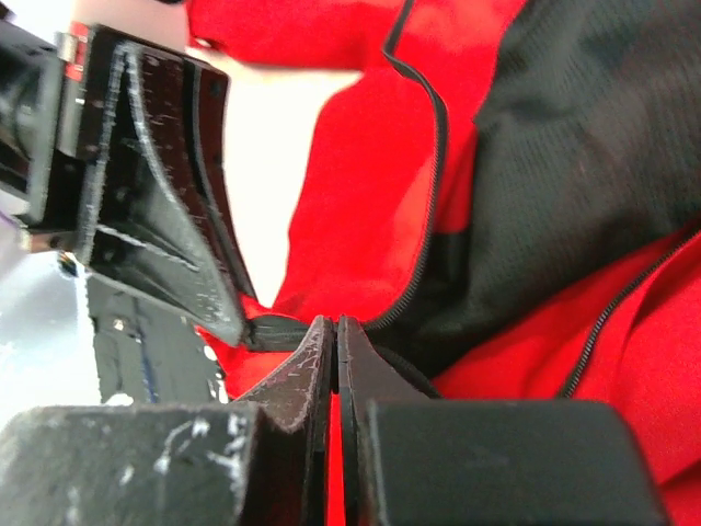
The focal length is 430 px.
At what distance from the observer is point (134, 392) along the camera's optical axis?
1.056 feet

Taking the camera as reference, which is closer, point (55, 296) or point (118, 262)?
point (118, 262)

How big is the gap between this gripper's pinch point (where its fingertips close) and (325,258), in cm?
12.6

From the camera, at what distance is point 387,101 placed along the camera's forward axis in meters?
0.27

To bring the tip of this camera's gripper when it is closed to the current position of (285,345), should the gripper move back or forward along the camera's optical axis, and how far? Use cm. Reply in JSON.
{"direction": "forward", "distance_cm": 3.2}

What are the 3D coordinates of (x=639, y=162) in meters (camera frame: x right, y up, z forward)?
(0.104, 0.037, 0.153)

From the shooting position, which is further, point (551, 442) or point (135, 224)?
point (135, 224)

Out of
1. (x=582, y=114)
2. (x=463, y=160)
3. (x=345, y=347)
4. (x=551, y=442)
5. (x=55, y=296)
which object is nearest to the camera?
(x=551, y=442)

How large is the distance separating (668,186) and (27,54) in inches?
11.09

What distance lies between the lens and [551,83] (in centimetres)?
18.4

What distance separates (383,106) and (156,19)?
137 mm

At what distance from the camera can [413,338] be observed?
0.656 feet

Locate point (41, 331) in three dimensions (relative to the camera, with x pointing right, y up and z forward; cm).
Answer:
(-29.7, -6.2, 40.7)

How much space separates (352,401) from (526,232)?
0.12 m

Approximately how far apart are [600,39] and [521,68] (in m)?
0.04

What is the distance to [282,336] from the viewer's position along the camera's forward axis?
180mm

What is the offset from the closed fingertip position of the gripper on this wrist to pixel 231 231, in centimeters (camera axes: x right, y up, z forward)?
(-5.1, 3.6, 4.8)

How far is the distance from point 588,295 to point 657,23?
0.10m

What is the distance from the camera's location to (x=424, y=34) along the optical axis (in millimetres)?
240

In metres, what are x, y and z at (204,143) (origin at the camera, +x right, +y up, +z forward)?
(-0.066, 0.056, 0.193)

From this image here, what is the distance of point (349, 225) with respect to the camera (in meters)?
0.27

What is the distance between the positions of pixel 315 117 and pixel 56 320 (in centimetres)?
30.9

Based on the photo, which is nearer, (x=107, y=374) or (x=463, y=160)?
(x=463, y=160)

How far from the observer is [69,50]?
15.7 centimetres

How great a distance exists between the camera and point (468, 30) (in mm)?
225

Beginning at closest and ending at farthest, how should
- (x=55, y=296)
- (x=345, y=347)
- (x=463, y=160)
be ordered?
(x=345, y=347)
(x=463, y=160)
(x=55, y=296)

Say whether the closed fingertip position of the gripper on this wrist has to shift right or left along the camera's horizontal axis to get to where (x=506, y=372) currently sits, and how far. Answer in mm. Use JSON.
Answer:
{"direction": "right", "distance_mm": 72}
